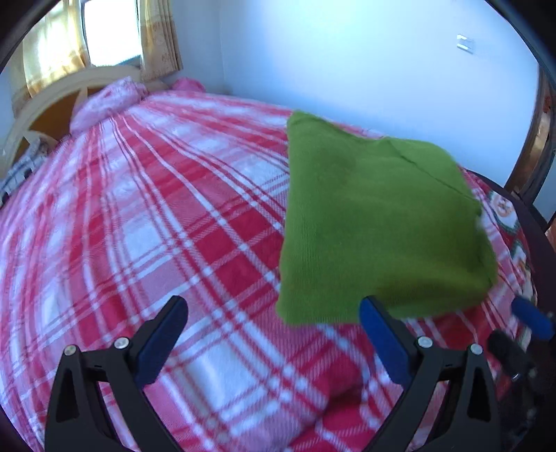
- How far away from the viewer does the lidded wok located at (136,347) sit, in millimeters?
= Not in the image.
- I'm checking: the folded green knit garment located at (375,226) further than 90 mm from the camera? Write 1 for yes and 0 for no.
= 1
- Compute the depth of the spot at pixel (357,108) in camera coordinates. Use millimeters.
= 1112
